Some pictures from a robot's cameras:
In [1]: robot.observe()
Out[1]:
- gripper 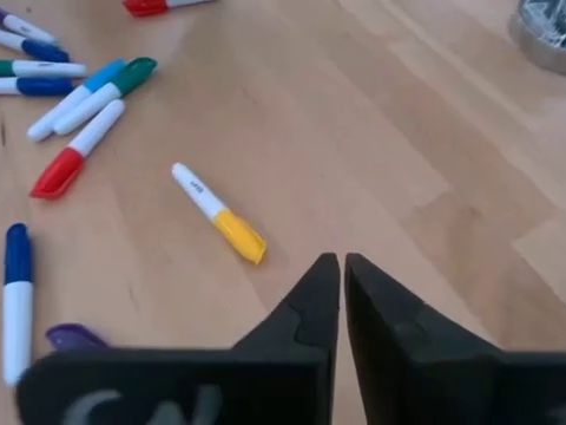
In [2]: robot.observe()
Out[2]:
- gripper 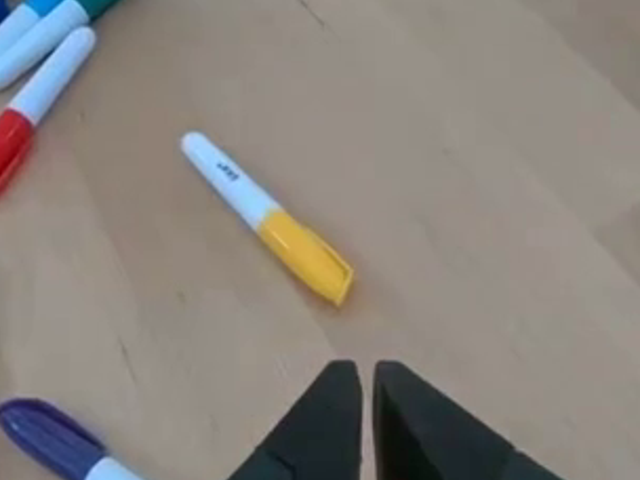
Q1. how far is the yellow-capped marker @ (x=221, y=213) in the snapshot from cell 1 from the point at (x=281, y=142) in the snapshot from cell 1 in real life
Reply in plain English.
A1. That's roughly 2.9 in.

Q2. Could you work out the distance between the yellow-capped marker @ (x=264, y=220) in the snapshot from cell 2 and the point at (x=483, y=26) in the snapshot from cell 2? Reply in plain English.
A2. Just about 5.0 in.

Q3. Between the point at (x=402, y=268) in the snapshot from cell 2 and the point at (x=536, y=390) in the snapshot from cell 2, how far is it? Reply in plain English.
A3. It comes to 2.2 in.

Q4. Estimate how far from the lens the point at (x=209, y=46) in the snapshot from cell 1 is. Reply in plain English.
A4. 12.7 in from the camera.

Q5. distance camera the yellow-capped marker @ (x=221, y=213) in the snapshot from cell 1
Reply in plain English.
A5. The camera is 8.9 in from the yellow-capped marker @ (x=221, y=213) in the snapshot from cell 1.

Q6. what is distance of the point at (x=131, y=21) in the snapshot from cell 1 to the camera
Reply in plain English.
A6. It's 13.6 in away.

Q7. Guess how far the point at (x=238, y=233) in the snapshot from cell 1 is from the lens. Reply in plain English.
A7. Roughly 8.6 in.

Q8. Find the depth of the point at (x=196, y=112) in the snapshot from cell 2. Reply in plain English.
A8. 10.6 in, roughly.

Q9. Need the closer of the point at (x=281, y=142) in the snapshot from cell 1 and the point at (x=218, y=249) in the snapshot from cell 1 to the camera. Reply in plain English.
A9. That would be the point at (x=218, y=249) in the snapshot from cell 1.

